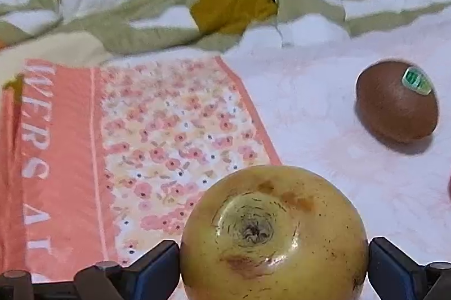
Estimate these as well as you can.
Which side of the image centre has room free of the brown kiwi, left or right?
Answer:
left
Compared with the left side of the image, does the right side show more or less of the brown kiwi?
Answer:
more
